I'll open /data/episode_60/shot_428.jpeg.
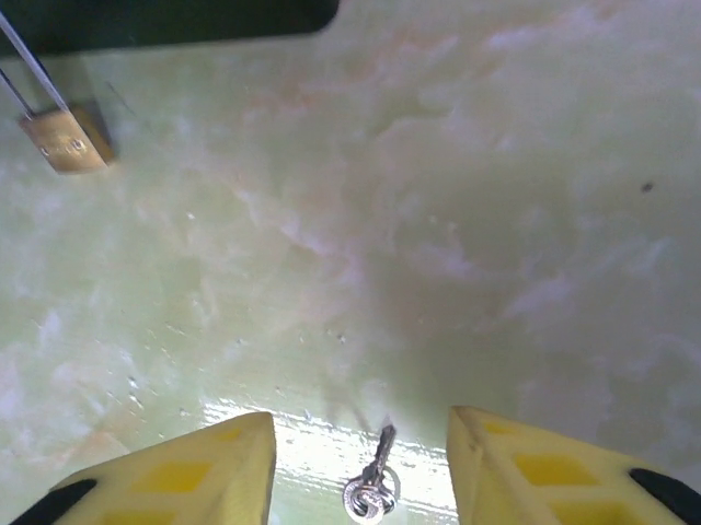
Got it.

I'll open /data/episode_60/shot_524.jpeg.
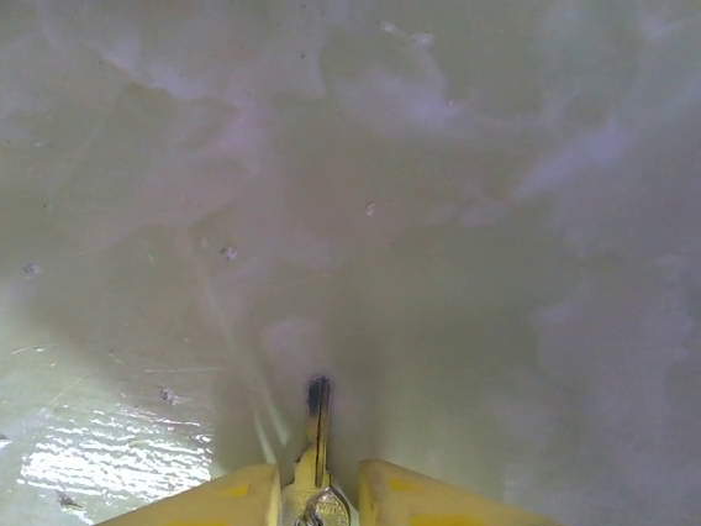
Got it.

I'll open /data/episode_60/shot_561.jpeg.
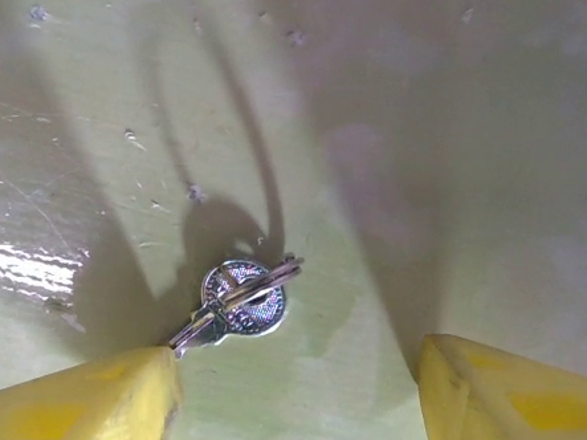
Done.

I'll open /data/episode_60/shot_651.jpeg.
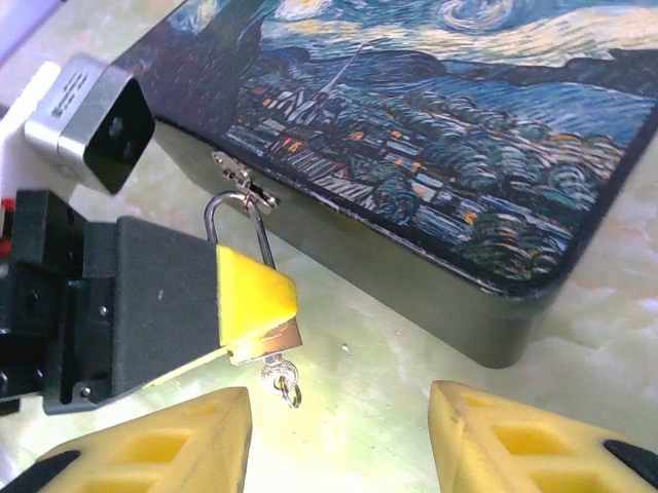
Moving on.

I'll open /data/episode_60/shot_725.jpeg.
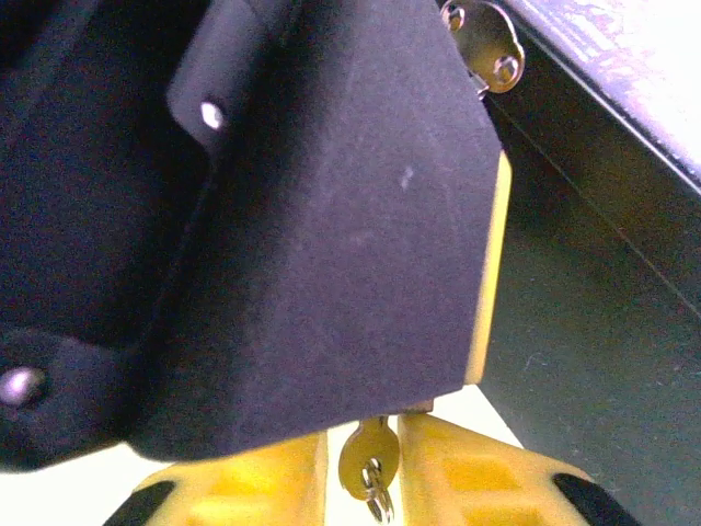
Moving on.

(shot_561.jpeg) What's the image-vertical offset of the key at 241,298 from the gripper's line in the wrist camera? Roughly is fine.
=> The up/down move of the end effector in its own frame that lines it up with the key at 241,298 is 11mm up.
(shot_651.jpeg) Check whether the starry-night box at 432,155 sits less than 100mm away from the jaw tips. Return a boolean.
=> true
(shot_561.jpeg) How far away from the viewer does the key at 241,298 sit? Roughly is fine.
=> The key at 241,298 is at a depth of 92mm.
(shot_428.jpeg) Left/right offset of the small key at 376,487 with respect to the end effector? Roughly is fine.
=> The off-center distance of the small key at 376,487 from the gripper centerline is 6mm to the right.
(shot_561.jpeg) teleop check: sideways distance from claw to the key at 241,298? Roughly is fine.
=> The lateral move that lines the hand up with the key at 241,298 is 9mm to the left.
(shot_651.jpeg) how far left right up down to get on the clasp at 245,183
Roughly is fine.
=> For the TCP to aim directly at the clasp at 245,183, the required in-plane correction is 38mm to the left and 26mm up.
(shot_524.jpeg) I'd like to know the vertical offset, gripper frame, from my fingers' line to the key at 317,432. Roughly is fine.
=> According to the wrist camera, the key at 317,432 sits relative to the claw's center line at 8mm up.
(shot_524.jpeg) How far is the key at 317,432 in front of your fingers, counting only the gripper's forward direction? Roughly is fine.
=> Only counting the approach direction, the key at 317,432 is forward of the fingertip plane by 6mm.
